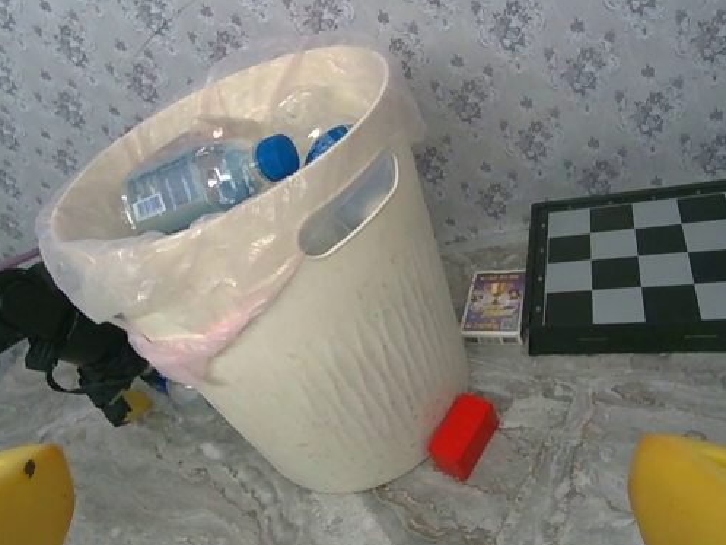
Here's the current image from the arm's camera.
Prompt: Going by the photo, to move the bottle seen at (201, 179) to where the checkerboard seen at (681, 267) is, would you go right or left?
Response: right

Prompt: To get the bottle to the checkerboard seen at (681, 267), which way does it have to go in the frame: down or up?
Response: down

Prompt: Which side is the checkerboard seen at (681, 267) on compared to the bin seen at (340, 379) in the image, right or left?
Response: right

